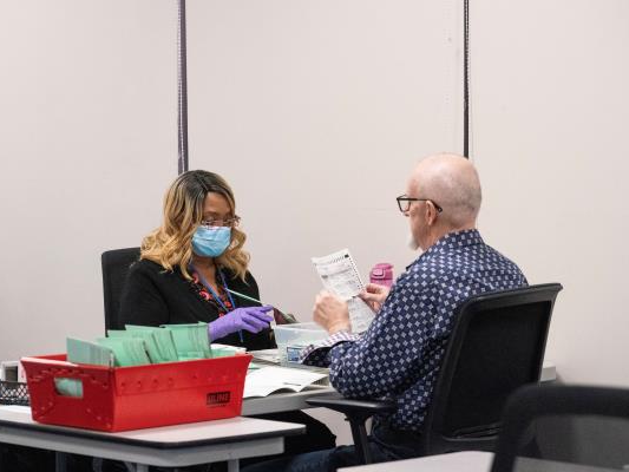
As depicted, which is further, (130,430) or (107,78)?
(107,78)

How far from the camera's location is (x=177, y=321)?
6.39m

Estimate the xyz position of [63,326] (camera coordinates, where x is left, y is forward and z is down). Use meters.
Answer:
(1.23, 9.46, 0.44)

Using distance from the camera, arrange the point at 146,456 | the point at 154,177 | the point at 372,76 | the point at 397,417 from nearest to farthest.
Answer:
the point at 146,456 → the point at 397,417 → the point at 372,76 → the point at 154,177

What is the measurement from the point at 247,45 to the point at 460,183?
11.2ft

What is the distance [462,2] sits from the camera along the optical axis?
7015 millimetres

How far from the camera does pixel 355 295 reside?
5.52m

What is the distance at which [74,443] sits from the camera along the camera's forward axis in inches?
163

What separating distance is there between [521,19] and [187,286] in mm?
1491

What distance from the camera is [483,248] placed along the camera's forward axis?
497 centimetres

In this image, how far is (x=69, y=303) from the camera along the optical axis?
30.9 feet

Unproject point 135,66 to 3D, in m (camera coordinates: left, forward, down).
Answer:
(0.83, 8.92, -0.78)

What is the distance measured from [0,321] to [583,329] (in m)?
4.29

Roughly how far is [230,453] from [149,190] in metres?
4.89

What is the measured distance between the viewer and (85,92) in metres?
9.21

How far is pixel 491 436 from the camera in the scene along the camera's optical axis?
460 centimetres

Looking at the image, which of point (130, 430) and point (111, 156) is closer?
point (130, 430)

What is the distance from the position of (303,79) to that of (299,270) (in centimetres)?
79

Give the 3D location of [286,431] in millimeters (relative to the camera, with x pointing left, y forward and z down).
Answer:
(61, 4160, 420)

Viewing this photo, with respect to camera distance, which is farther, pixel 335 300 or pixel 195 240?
pixel 195 240

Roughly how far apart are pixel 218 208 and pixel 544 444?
433 cm

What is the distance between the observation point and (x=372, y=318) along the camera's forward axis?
560 cm

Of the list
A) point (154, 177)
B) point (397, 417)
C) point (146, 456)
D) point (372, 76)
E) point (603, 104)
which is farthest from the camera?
point (154, 177)
